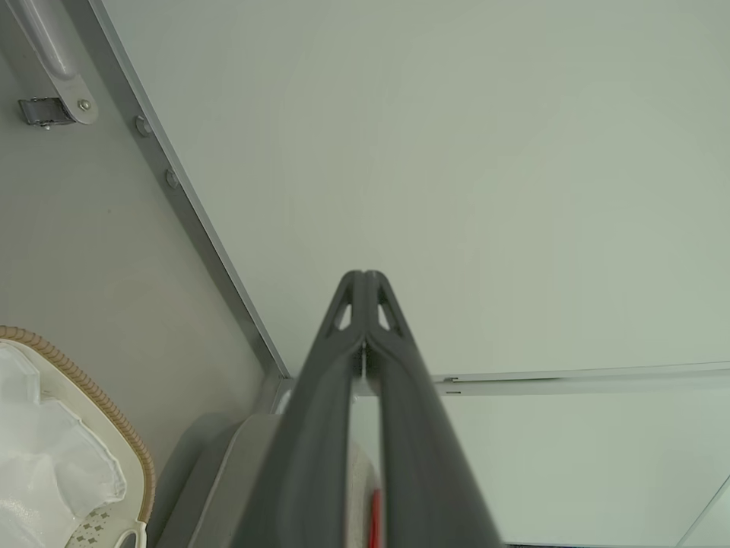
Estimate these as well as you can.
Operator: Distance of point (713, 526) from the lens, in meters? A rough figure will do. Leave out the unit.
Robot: 1.01
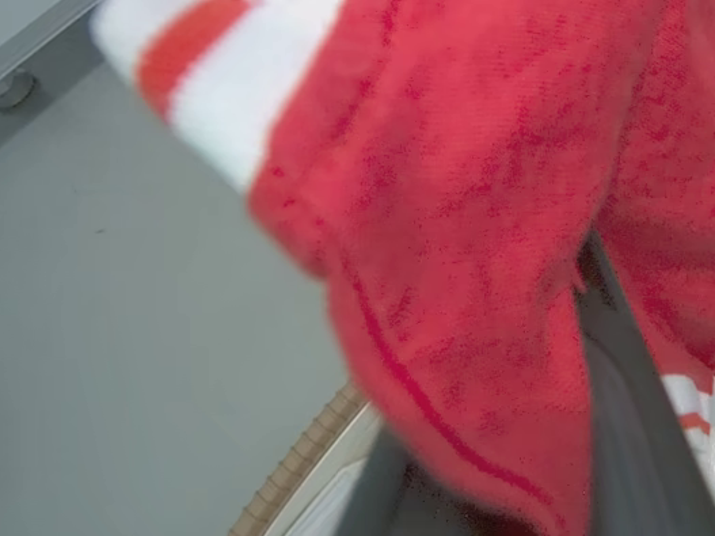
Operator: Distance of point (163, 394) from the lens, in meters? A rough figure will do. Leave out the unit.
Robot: 0.47
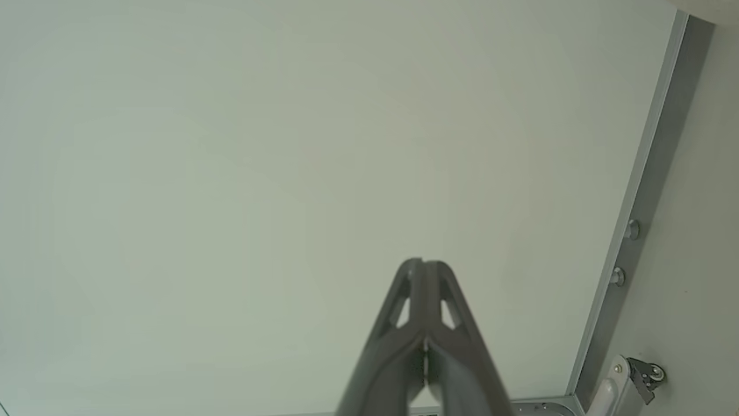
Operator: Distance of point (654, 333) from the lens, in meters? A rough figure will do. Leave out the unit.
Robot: 0.70
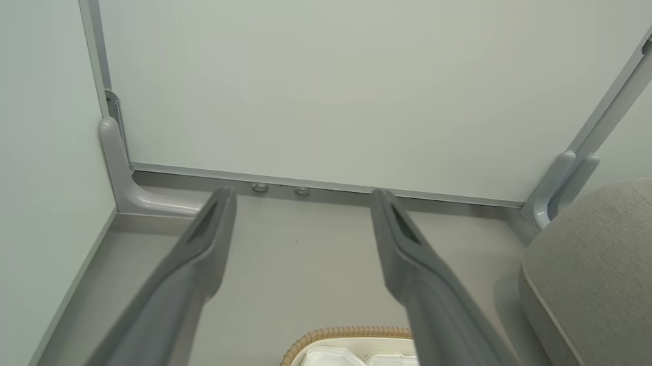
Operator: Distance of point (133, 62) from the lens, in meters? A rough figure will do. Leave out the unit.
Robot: 0.54
